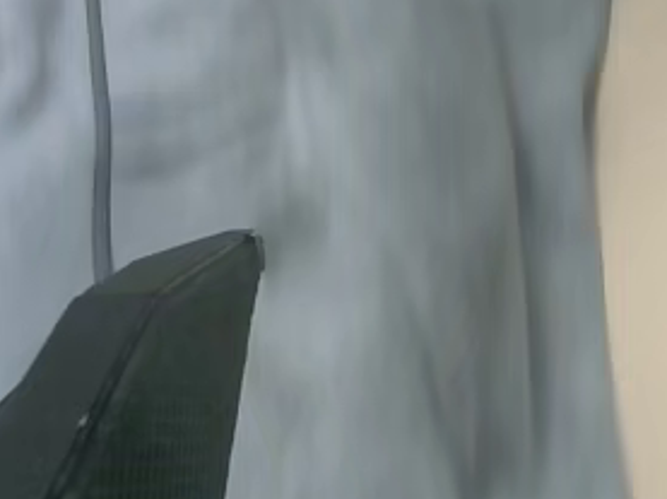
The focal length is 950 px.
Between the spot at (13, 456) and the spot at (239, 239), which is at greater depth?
The spot at (239, 239).

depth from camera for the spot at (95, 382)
0.071 metres.

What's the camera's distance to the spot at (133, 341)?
0.075 metres.

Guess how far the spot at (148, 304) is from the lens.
0.079 metres.

